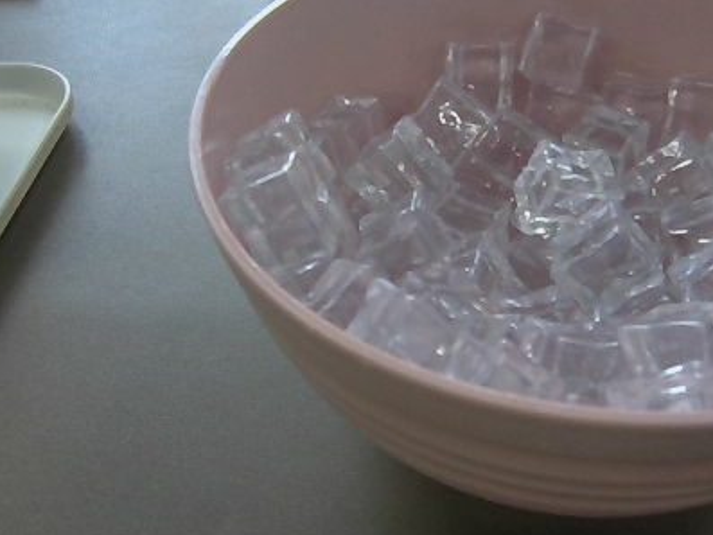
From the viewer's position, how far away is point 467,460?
0.165 metres

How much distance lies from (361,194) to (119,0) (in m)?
0.282

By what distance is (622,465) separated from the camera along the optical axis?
149 millimetres

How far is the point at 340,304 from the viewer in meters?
0.187

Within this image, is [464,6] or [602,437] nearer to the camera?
[602,437]

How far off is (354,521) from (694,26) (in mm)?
191

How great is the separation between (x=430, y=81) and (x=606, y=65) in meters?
0.061

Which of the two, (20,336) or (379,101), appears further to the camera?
(20,336)

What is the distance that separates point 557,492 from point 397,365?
48 millimetres

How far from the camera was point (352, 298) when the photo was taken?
7.34 inches

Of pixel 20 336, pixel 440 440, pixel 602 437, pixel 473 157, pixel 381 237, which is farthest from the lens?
pixel 20 336

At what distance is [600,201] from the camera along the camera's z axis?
0.246m

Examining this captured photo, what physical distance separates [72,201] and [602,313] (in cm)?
22.0

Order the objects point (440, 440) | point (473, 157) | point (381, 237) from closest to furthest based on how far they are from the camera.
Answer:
point (440, 440) → point (381, 237) → point (473, 157)

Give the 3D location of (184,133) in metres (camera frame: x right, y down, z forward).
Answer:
(-0.075, -0.058, 0.376)

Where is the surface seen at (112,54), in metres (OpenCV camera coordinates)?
(-0.119, -0.105, 0.427)

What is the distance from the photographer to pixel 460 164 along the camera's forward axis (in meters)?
0.263

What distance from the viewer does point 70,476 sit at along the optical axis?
0.829 ft

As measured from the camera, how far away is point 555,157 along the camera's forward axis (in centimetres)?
25.2

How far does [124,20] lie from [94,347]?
22.8cm

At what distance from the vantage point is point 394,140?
24.8cm

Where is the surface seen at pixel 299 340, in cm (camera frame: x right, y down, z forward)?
(-1.1, 1.5, 16.9)

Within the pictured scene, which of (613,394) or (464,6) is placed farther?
(464,6)
